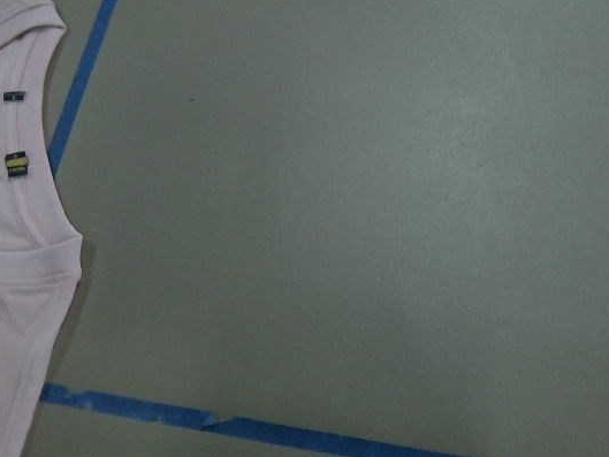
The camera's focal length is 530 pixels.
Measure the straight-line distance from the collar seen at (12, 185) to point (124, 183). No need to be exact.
0.07 m.
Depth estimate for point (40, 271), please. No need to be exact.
0.31 m.
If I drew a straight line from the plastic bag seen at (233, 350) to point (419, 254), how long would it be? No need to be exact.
Can't see any plastic bag.
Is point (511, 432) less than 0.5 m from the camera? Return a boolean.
True
